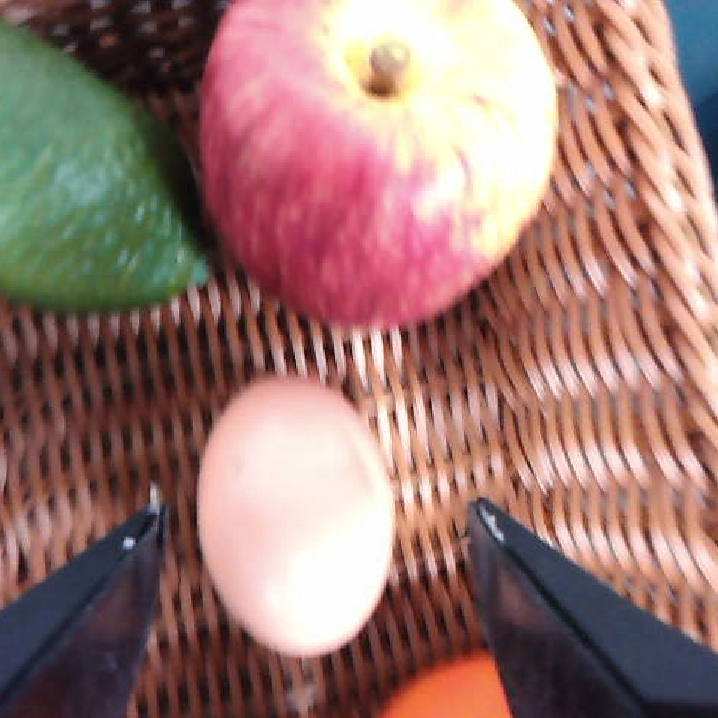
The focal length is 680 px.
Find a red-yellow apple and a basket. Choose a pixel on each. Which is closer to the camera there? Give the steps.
Red-yellow apple: pixel (376, 133), depth ≈ 11.3 cm
Basket: pixel (582, 395), depth ≈ 16.3 cm
Depths: 11.3 < 16.3
Closer: red-yellow apple
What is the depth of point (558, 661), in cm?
8.8
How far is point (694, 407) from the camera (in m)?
0.14
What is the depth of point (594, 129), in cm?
14.9
